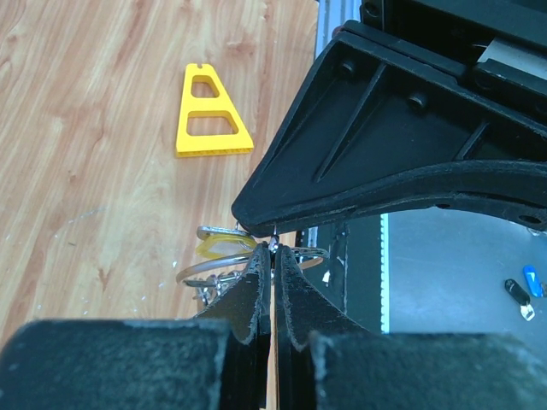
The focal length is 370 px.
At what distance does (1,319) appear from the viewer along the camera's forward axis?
0.332m

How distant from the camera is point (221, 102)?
1.557 ft

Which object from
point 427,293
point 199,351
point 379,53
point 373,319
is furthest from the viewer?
point 427,293

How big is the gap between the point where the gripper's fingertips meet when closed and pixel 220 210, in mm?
298

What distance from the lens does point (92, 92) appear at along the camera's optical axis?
432 mm

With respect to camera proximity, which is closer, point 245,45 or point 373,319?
point 373,319

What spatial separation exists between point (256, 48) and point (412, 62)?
46.2 cm

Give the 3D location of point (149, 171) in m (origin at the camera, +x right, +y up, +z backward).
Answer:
(-0.142, 0.039, -0.426)

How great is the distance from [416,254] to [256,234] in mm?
422

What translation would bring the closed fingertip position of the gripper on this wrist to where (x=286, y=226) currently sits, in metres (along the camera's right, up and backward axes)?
(0.005, 0.010, -0.001)

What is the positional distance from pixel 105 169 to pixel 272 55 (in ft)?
0.967

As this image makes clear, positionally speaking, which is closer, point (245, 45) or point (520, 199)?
point (520, 199)

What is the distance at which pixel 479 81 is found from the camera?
110mm

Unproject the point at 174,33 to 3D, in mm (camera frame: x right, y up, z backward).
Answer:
(-134, 232, -500)

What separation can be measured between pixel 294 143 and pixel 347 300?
352 mm

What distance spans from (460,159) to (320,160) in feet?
0.158

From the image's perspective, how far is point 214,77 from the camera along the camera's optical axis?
1.583 ft

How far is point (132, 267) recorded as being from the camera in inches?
15.16

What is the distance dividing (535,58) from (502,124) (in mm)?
19

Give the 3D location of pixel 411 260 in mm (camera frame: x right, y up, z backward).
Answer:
(192, -78, -512)

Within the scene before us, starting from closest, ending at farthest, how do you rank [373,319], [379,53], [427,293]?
1. [379,53]
2. [373,319]
3. [427,293]

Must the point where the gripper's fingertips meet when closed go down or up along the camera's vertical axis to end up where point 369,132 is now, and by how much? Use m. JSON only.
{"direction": "up", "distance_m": 0.046}

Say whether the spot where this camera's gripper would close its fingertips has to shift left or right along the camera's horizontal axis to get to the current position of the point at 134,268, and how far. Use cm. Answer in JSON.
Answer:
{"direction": "left", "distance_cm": 14.5}

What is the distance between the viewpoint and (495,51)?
0.357ft

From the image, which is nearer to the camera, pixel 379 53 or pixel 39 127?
pixel 379 53

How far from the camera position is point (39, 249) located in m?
0.361

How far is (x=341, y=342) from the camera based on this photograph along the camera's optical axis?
0.110 feet
